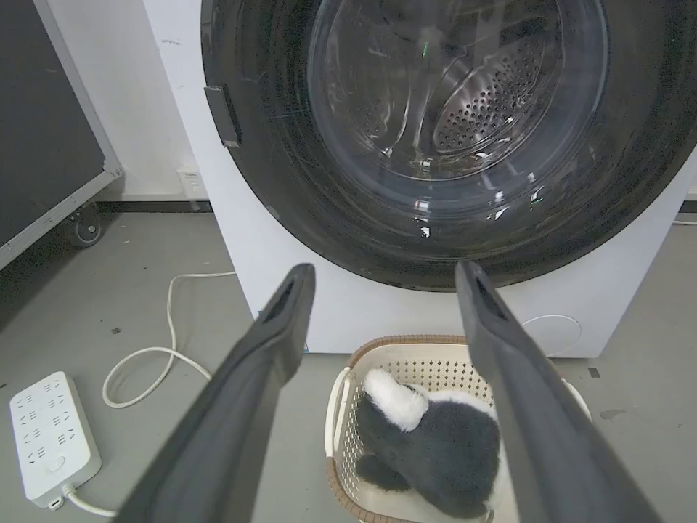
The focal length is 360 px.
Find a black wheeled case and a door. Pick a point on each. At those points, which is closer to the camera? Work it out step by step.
Black wheeled case: pixel (6, 144), depth ≈ 72.4 cm
Door: pixel (274, 173), depth ≈ 40.5 cm
Compare the depths: 40.5 < 72.4
Closer: door
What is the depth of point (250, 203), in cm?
46.1
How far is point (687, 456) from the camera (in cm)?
52.4
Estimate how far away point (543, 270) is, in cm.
44.7
